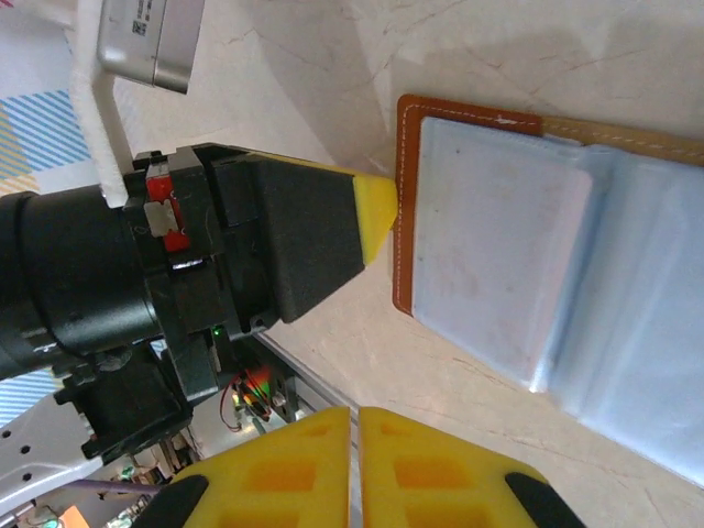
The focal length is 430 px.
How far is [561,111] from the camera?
130mm

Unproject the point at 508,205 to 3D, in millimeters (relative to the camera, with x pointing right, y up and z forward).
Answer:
(54, 20, 145)

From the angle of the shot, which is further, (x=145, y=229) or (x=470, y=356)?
(x=470, y=356)

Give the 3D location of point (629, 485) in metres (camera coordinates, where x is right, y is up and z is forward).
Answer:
(0.110, -0.085, 0.166)

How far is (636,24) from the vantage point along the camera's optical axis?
0.109 meters

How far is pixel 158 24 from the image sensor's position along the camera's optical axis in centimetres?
11.6

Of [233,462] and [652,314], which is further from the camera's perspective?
[652,314]

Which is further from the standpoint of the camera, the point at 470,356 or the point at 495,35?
the point at 470,356

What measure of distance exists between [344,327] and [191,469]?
0.210 meters

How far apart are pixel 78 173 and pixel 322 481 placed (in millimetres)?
631

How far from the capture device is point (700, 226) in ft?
0.350

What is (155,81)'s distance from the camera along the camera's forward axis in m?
0.122

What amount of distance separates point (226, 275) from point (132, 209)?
0.149 ft

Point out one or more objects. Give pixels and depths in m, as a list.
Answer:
- holder [495,253]: 0.156 m

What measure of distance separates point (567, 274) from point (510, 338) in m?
0.038

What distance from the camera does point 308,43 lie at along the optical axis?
7.78 inches

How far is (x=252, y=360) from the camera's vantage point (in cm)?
40.8

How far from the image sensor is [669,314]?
4.69 inches
